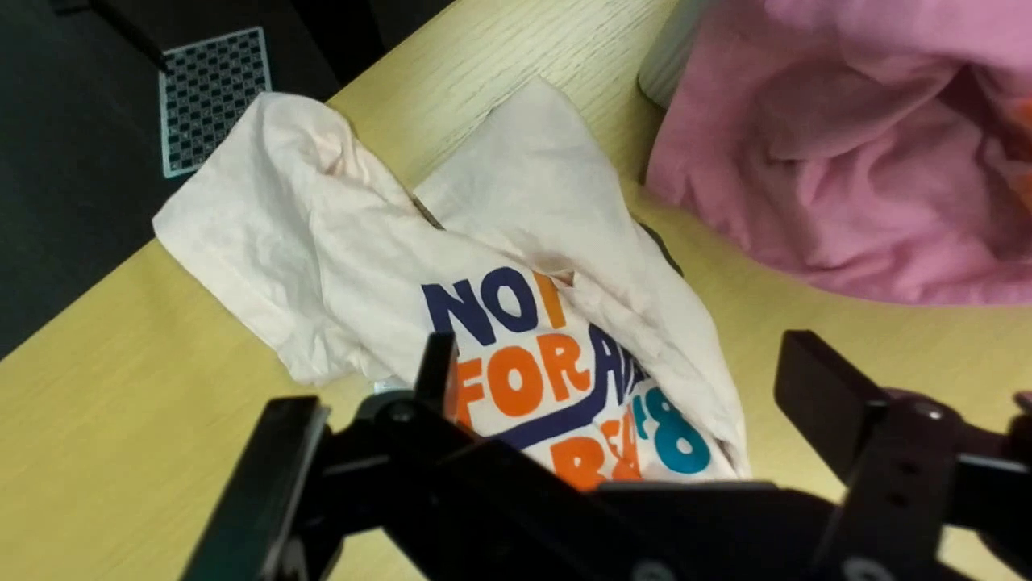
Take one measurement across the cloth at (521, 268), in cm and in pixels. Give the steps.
Real size: about 32.4 cm
Endpoints: (214, 153), (718, 343)
Apparent size = sqrt((718 - 214)^2 + (343 - 153)^2) = 539 px
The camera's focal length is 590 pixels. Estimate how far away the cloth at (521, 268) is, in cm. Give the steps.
Depth = focal length * real size / apparent size = 590 * 32.4 / 539 = 35.5 cm
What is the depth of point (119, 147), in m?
1.08
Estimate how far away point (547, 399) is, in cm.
31.8
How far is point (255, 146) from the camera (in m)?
0.36
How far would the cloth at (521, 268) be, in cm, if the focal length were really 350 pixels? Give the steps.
Depth = focal length * real size / apparent size = 350 * 32.4 / 539 = 21.0 cm
